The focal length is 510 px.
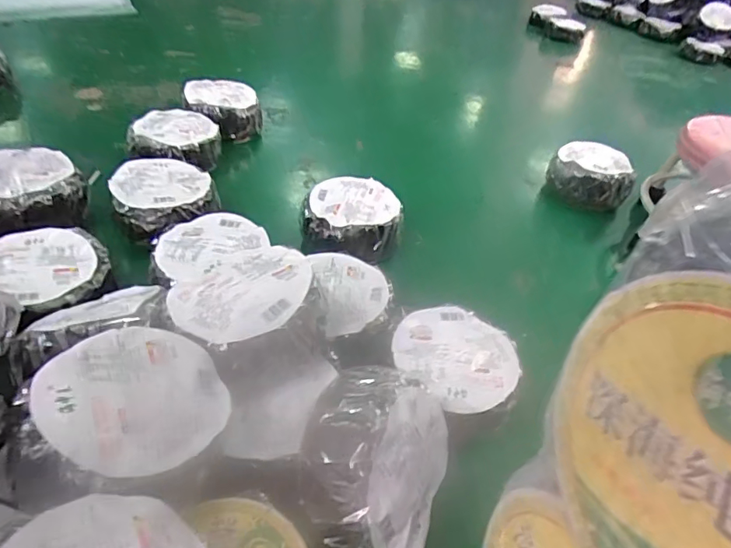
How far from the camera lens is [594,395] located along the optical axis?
20.9 centimetres

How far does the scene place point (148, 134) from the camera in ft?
3.311

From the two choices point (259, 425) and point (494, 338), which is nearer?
point (259, 425)

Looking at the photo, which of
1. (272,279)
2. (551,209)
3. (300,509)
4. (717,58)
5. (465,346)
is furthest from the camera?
(717,58)

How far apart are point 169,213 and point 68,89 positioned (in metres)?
0.778

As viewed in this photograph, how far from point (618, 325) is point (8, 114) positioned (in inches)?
55.42

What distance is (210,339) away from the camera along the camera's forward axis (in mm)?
533

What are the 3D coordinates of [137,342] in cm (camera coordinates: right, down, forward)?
(-22.3, 6.7, 50.0)

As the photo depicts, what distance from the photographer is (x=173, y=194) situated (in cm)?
85.8

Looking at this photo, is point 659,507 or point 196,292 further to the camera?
point 196,292

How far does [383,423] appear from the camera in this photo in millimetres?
461

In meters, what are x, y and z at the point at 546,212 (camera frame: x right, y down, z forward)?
(0.406, -0.137, 1.147)

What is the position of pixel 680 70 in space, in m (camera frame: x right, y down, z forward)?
(1.253, -0.808, 2.031)

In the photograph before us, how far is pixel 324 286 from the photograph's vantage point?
71.4 cm

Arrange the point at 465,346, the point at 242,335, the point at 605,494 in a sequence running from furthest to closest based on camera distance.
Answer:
the point at 465,346 → the point at 242,335 → the point at 605,494

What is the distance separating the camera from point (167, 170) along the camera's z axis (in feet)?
3.006

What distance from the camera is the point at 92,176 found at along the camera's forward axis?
3.284 ft

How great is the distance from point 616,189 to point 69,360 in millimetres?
1045

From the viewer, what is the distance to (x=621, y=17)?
2.368 meters

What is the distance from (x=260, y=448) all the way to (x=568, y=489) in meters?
0.359

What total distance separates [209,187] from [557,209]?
0.742 m

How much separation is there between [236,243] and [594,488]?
631mm

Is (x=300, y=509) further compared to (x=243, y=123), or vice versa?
(x=243, y=123)
